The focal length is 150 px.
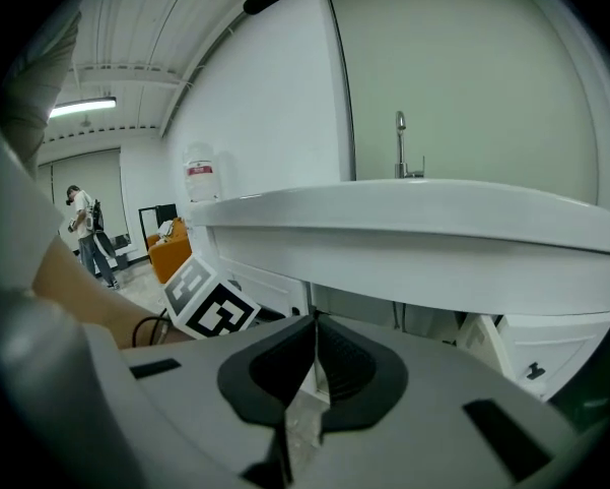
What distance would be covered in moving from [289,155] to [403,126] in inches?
23.00

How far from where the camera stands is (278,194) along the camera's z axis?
194 mm

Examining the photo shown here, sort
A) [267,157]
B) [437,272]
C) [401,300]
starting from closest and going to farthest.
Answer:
[437,272] → [401,300] → [267,157]

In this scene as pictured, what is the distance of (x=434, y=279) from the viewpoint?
0.450 ft

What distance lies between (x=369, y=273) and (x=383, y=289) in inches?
1.05

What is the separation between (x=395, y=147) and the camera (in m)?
0.578

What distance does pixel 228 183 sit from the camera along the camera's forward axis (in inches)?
45.31

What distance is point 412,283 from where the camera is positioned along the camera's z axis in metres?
0.154

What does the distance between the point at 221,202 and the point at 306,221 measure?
19.2cm

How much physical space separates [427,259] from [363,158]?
2.362ft

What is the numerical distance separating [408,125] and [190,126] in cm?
242.0

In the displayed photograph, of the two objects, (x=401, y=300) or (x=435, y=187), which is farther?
(x=401, y=300)

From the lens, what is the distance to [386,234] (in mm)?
159

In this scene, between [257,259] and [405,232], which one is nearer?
[405,232]

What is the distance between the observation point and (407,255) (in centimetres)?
15.0

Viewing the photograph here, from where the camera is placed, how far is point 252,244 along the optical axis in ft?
0.990

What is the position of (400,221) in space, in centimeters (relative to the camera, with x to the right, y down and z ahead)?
(8.8, -2.2, 12.6)

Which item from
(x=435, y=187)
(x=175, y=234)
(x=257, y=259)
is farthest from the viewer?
(x=175, y=234)

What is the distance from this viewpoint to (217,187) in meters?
1.178

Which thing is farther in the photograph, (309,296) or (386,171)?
(386,171)

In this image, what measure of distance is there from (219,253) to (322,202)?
1.200ft

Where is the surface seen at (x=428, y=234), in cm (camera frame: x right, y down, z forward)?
(13.1, -1.1, 13.4)

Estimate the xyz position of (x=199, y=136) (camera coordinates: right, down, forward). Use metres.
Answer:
(-1.202, -1.197, 1.333)
